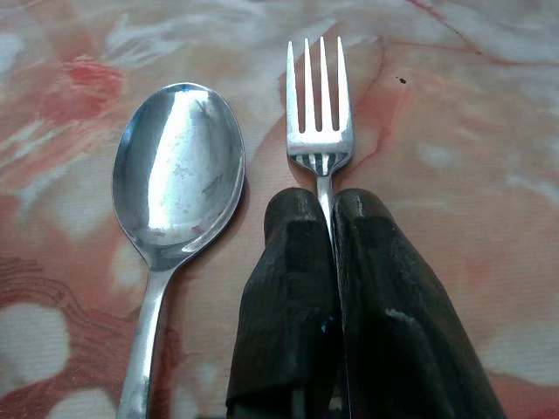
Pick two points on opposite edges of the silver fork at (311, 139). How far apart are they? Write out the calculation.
True span ≈ 2.4 cm
Edges: (286, 140), (354, 139)
Span in the image = √((354 − 286)² + (140 − 139)²) = 68 px
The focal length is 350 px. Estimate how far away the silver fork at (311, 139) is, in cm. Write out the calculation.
Distance = focal length × true span ÷ span in the image = 350 × 2.4 ÷ 68 = 12.4 cm
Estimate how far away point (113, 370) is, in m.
0.087
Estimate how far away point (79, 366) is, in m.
0.088
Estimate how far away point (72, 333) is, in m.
0.092
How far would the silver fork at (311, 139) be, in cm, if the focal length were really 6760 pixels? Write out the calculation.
Distance = focal length × true span ÷ span in the image = 6760 × 2.4 ÷ 68 = 238.6 cm
